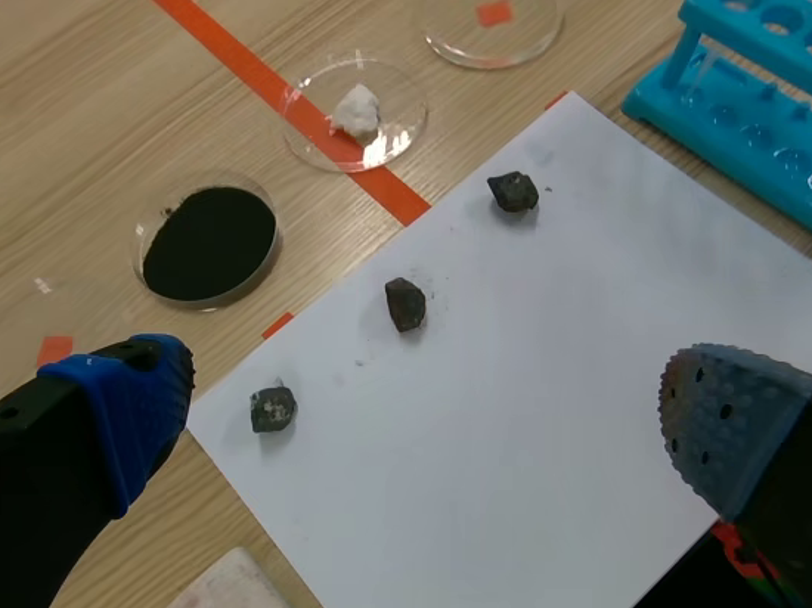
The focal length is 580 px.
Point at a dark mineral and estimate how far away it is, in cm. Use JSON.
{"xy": [406, 300], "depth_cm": 29.5}
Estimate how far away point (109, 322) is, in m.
0.33
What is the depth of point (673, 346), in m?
0.29
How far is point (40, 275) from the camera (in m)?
0.35
